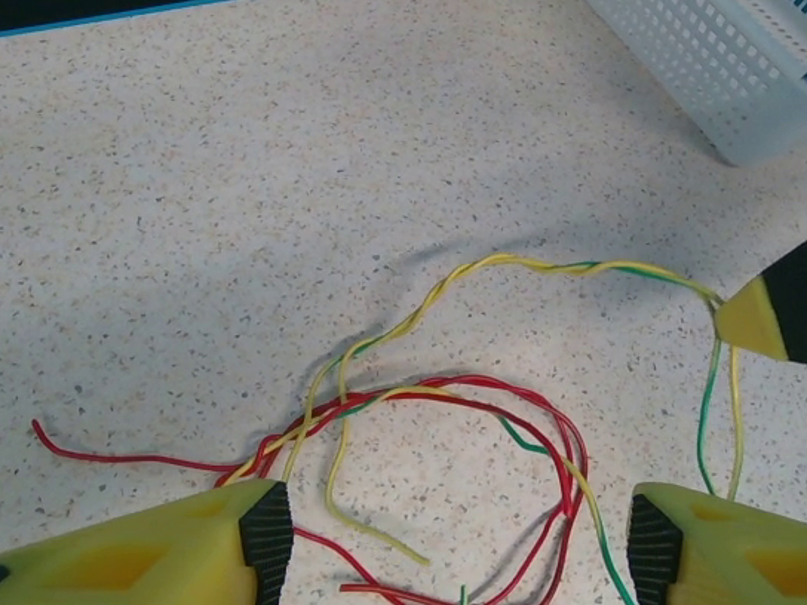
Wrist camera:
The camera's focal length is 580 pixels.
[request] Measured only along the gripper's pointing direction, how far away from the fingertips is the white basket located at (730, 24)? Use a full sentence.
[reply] The white basket located at (730, 24) lies ahead of the gripper tips, along the gripper axis, by 33.7 cm.
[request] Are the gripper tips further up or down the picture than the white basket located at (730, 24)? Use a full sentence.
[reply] The gripper tips are further down in the picture.
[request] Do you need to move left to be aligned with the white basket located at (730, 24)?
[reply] no
